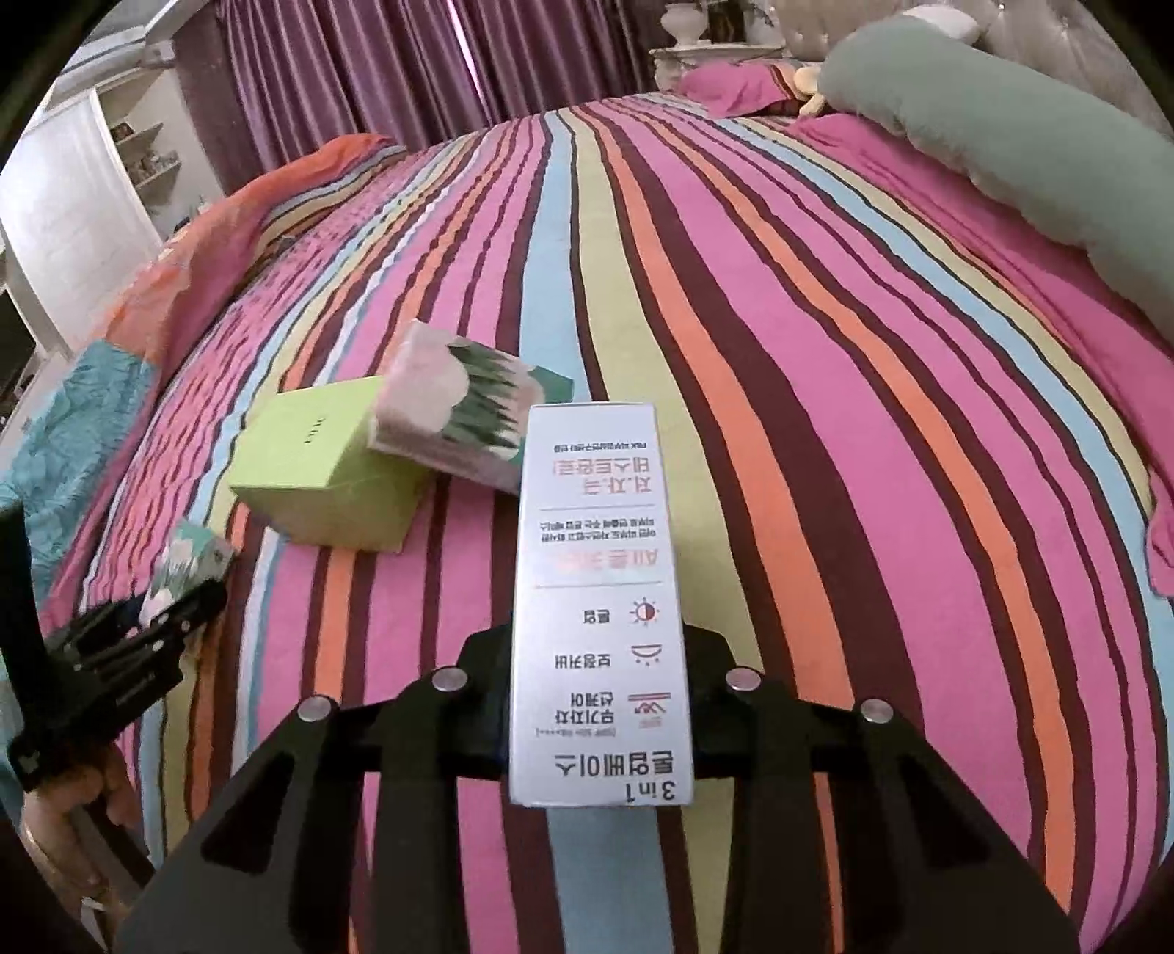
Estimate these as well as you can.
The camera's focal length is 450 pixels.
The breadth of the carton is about 3.1 cm.
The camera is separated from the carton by 8.2 cm.
